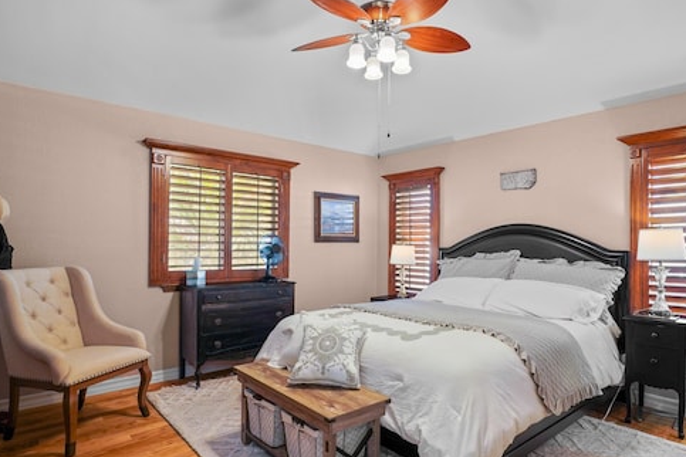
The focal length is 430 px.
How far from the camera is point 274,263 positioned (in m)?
4.71

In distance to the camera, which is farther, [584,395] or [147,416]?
[147,416]

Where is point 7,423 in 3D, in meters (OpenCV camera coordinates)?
(-2.21, 1.29, 2.95)

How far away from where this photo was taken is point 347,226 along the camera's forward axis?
18.3 ft

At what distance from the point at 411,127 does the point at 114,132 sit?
3005 mm

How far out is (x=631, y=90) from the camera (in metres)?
3.45

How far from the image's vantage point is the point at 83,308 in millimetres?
3455

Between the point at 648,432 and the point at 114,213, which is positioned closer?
the point at 648,432

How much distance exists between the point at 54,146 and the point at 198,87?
1.26 meters

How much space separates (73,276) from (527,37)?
3973 millimetres

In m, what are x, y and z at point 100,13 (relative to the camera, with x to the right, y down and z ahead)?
(-1.69, -1.50, 3.19)

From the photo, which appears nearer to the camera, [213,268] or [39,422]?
[39,422]

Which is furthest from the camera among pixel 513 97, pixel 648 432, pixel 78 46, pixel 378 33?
pixel 513 97

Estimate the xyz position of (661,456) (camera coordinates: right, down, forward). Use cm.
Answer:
(196, 140, 252)

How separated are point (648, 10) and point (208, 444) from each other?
158 inches

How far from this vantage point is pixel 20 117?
140 inches

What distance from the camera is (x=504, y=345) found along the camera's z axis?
2358mm

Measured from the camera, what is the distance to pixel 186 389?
387 centimetres

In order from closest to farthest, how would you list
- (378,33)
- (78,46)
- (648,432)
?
(378,33), (648,432), (78,46)

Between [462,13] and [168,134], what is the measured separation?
281cm

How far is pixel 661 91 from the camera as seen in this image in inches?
131

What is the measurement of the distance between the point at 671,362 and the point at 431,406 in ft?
6.55

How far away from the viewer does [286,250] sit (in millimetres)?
5003
